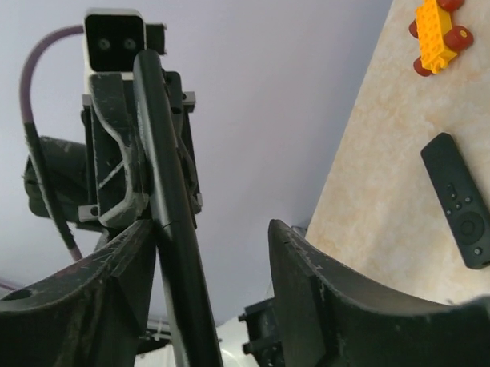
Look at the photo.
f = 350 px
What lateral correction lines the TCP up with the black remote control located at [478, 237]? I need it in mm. right 242
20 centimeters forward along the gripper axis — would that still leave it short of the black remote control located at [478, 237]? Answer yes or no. no
